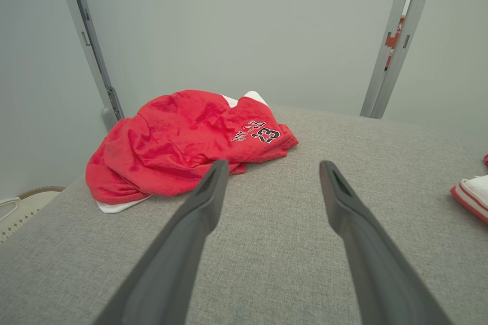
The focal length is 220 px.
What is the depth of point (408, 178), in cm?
27.4
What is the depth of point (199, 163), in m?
0.250
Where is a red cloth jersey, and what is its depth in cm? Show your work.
Location: (161, 147)
Endpoints: (85, 173), (270, 111)
Apparent span = sqrt((270 - 85)**2 + (173 - 111)**2) = 195 px
Physical span ~ 24.2 cm
Distance from the camera = focal length * physical span / apparent span = 220 * 24.2 / 195 = 27.3 cm
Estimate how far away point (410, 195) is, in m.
0.249
